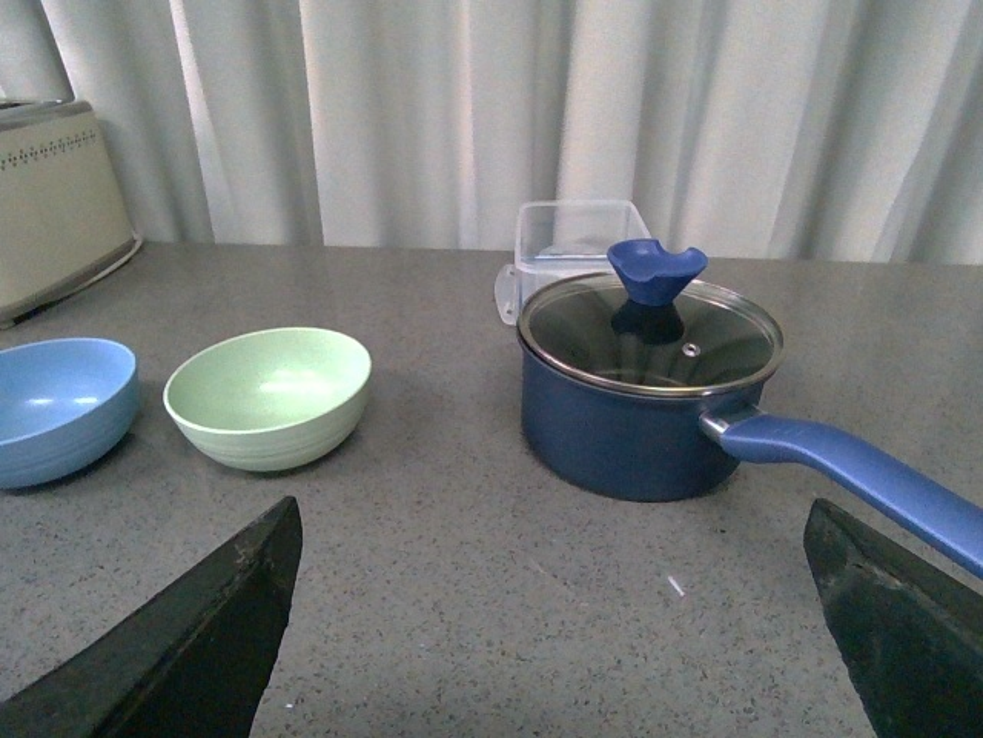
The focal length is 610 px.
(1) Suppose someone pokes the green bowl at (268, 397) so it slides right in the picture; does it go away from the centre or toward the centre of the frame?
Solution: Toward the centre
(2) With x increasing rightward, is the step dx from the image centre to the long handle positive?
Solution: Yes
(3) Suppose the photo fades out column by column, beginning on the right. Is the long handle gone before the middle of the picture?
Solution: Yes
